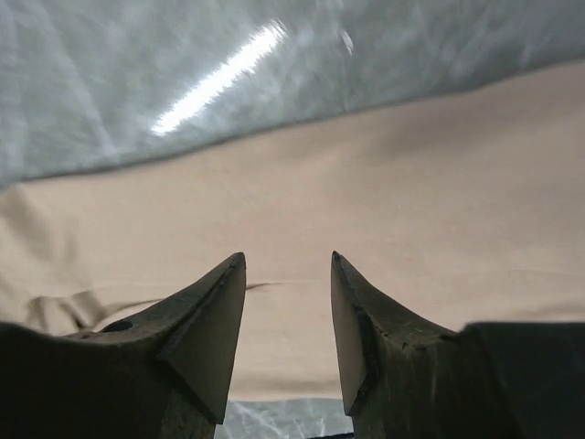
> Does the tan cloth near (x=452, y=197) lie left or right of the jaws? Answer in a sentence.
In this image, the tan cloth sits on the gripper's right.
> Given the gripper's current pointing direction, how far ahead of the fingertips is the tan cloth? Measure in cm. Answer in a sentence.
The remaining forward travel before the fingers are even with the tan cloth is 4.8 centimeters.
